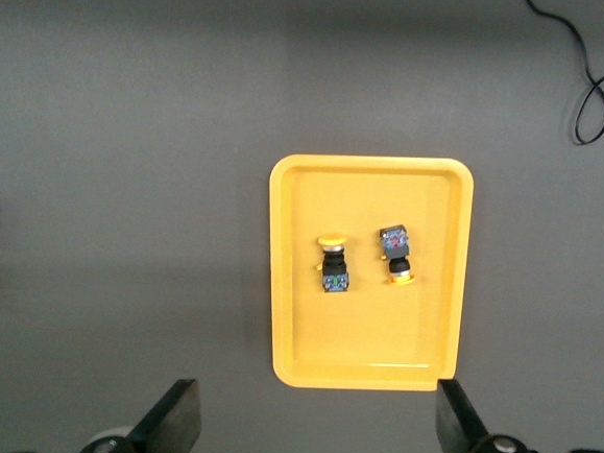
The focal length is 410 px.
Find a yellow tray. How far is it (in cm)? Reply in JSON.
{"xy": [377, 335], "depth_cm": 60.4}
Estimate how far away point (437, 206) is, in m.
0.56
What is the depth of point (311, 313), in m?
0.60
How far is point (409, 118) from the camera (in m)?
0.53
